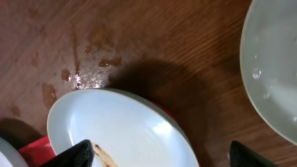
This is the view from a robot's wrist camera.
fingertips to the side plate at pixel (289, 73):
13.1 centimeters
